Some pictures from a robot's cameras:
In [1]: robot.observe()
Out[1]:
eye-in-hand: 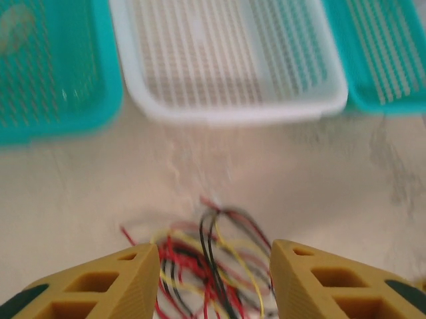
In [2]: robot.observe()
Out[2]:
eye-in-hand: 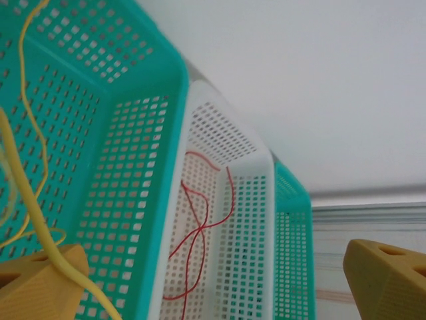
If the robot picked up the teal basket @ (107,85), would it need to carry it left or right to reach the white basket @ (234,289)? Right
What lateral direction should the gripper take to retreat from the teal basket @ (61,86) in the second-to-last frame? Right
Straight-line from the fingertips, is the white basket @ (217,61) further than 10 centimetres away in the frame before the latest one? Yes
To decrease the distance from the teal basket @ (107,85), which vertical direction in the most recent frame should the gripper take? Up
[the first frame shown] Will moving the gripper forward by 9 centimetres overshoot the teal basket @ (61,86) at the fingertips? No
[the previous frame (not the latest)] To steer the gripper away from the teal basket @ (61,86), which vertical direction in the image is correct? Down
